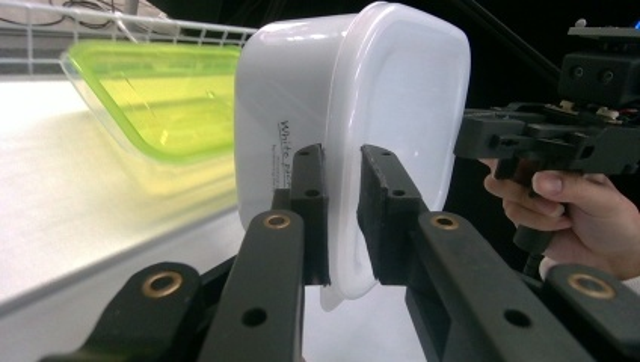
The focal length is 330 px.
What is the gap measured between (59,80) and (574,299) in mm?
317

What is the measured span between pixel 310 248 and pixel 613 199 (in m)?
0.247

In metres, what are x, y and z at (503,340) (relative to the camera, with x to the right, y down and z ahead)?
(0.026, 0.022, 0.045)

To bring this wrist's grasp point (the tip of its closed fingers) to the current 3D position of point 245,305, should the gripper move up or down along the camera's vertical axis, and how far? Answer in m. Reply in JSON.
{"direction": "down", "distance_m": 0.025}

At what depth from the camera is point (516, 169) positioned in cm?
24.3

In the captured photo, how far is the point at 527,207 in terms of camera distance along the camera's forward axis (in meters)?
0.246

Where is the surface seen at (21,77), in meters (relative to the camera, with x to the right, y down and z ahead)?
(-0.208, -0.072, 0.227)

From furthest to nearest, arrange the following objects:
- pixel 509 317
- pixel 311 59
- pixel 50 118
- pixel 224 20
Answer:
pixel 224 20, pixel 50 118, pixel 311 59, pixel 509 317

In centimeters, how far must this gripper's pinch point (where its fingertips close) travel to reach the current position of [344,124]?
1.5

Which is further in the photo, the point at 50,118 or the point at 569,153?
the point at 50,118

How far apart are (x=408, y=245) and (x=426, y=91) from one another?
114 mm

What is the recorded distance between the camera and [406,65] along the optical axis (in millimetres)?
154

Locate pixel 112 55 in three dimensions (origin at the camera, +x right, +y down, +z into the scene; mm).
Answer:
(-139, -85, 218)

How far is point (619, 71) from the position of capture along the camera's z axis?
20.5 cm

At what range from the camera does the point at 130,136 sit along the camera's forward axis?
0.177 meters

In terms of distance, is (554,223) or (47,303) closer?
(47,303)

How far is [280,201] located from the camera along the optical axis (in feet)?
0.297

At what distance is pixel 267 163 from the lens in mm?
158

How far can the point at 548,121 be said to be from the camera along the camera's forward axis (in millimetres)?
233

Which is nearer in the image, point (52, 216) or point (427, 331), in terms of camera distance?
point (427, 331)

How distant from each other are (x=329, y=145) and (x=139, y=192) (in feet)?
0.525

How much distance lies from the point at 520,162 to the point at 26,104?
1.140 feet

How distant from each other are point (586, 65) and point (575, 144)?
0.076 metres

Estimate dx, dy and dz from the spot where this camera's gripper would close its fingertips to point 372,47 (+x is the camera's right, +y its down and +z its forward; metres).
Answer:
(0.014, -0.042, 0.007)

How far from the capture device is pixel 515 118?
0.730ft

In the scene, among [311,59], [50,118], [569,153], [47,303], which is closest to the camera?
[311,59]

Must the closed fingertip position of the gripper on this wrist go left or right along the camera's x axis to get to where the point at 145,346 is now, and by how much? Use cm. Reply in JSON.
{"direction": "left", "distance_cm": 3.0}
